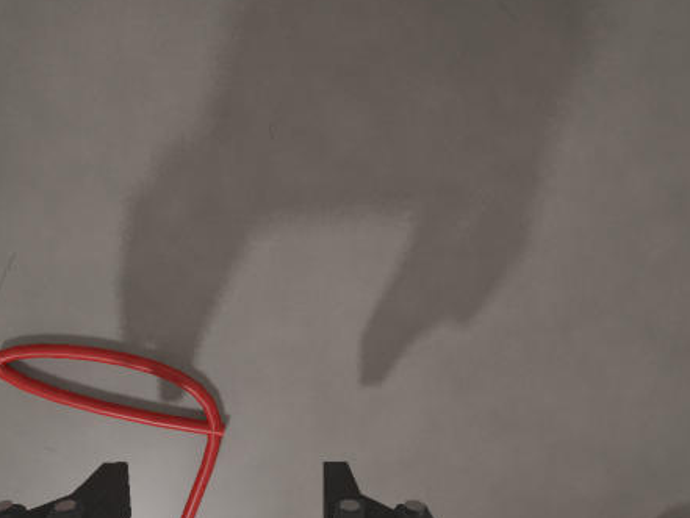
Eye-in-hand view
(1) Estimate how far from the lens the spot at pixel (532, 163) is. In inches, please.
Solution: approximately 6.9 in
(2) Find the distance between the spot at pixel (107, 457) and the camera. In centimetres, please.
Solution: approximately 16.0 cm
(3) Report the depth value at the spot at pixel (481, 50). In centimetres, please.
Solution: approximately 16.9 cm
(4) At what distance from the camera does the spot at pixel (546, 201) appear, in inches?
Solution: approximately 7.0 in
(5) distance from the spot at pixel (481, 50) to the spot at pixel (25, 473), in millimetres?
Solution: approximately 209 mm
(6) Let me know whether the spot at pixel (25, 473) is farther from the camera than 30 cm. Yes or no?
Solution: no
